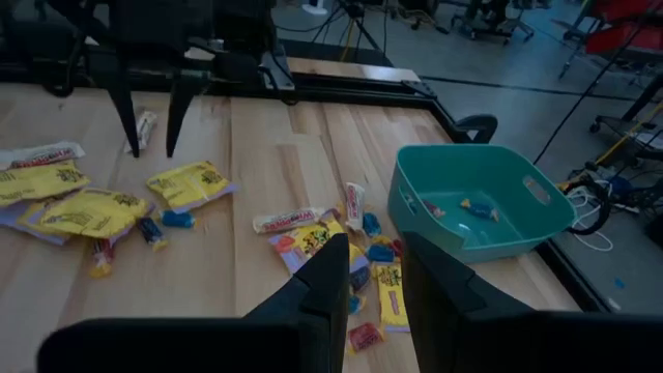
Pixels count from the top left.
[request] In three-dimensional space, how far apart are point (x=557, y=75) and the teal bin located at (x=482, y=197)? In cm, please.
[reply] about 428 cm
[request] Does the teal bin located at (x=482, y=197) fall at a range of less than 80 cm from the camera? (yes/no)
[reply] yes
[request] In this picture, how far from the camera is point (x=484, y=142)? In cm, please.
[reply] about 63 cm
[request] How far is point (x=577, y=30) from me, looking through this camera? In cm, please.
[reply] about 452 cm
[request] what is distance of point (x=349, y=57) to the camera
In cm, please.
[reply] about 279 cm
